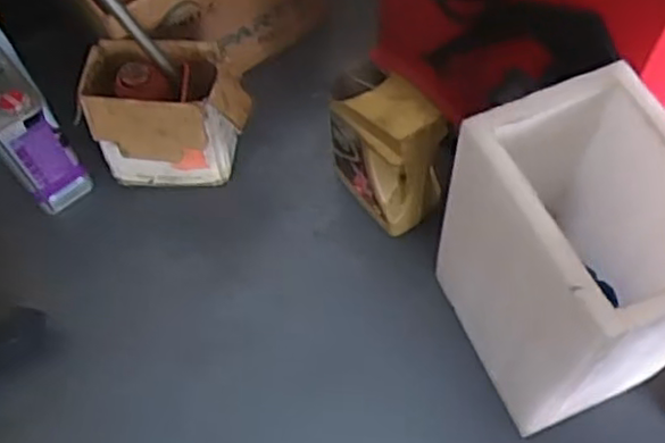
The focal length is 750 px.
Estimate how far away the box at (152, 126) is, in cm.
126.6
